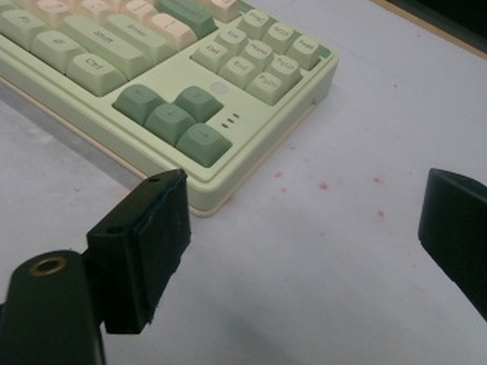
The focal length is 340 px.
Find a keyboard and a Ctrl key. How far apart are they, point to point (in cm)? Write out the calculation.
Keyboard: pixel (179, 77), depth ≈ 18.2 cm
Ctrl key: pixel (91, 73), depth ≈ 15.8 cm
Difference across the image ≈ 3.5 cm
Depth difference = 18.2 − 15.8 = 2.4 cm
Distance = √(difference across the image² + depth difference²) = √(3.5² + 2.4²) = 4.2 cm
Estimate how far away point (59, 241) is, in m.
0.135
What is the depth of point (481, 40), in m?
1.436
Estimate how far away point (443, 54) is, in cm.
37.4
